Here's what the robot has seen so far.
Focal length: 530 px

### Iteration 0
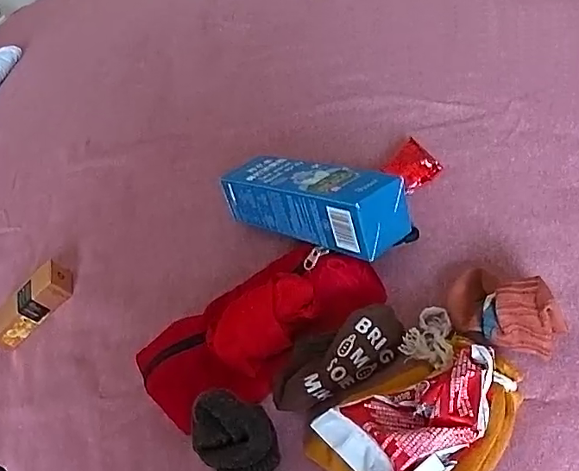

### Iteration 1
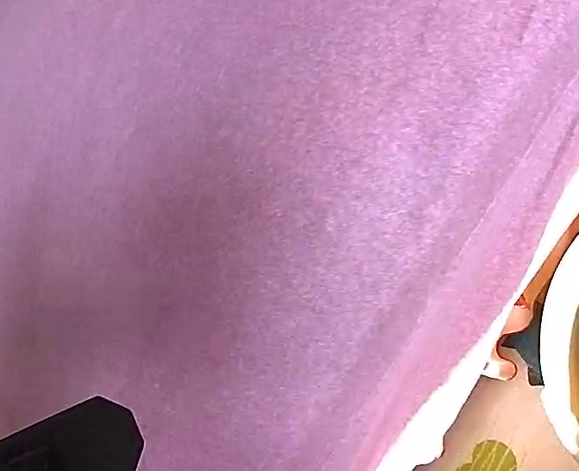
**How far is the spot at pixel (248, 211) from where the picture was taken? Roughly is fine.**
about 0.27 metres

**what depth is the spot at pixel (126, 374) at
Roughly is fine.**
about 0.32 metres

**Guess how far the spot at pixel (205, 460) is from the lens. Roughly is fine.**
about 0.28 metres

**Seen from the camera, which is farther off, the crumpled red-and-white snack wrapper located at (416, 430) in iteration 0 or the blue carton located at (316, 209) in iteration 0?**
the blue carton

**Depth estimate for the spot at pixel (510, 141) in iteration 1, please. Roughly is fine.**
about 0.24 metres

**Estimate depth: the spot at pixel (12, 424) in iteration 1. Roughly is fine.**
about 0.44 metres

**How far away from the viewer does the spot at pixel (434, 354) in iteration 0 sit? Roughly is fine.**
about 0.31 metres

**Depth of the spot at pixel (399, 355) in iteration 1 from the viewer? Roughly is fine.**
about 0.28 metres

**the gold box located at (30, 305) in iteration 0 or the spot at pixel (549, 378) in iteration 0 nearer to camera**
the spot at pixel (549, 378) in iteration 0

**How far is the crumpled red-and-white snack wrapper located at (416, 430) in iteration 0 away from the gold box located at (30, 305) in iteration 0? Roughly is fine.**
about 0.47 metres

